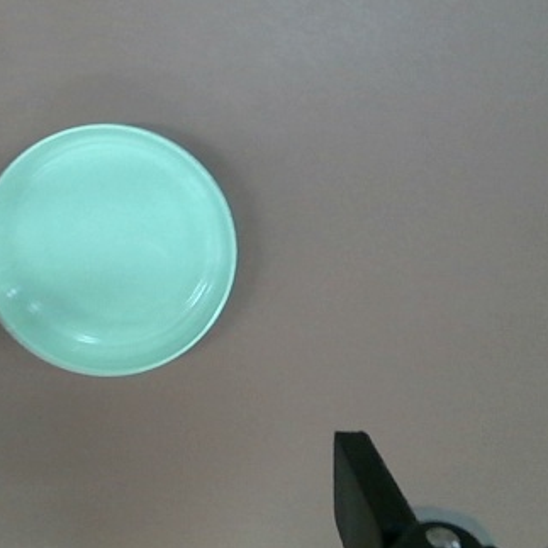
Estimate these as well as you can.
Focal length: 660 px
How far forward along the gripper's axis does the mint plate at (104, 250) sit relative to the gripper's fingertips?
364 millimeters
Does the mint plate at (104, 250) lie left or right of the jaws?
Left
